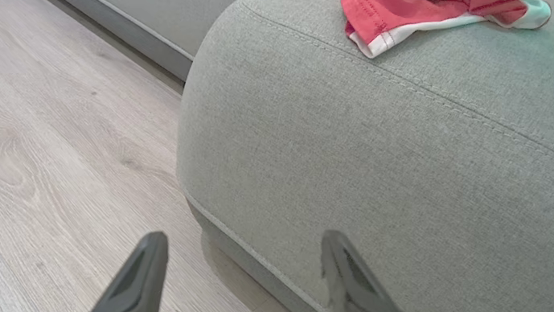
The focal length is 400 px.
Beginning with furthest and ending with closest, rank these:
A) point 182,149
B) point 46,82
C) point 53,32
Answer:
1. point 53,32
2. point 46,82
3. point 182,149

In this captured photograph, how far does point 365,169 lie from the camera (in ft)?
1.000

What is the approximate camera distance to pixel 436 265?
28.8cm

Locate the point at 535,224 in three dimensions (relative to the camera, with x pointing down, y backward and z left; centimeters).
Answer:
(4.4, -25.1, -16.3)

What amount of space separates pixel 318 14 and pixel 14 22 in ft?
3.254

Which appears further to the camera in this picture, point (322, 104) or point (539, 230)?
point (322, 104)

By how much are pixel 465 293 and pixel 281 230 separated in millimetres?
164

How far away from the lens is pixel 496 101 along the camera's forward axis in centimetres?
28.1

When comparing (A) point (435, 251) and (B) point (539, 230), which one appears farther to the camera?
(A) point (435, 251)

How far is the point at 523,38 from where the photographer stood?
0.342 meters

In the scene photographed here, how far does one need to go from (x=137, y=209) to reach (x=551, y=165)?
515 mm

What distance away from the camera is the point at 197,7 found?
2.384ft

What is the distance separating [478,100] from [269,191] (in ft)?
0.606

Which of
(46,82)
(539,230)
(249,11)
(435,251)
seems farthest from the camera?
(46,82)

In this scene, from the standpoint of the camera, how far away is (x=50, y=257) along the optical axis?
19.01 inches

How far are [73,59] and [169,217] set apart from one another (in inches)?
21.77

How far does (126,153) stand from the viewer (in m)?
0.683

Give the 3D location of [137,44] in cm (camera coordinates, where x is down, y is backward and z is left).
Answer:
(-25.6, -91.1, 32.3)

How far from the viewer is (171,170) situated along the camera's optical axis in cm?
67.3

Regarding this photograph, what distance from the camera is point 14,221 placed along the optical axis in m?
0.513

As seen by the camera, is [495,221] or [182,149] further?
[182,149]

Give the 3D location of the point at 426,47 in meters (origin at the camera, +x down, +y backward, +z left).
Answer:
(-0.083, -0.314, -0.113)

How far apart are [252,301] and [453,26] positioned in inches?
15.01
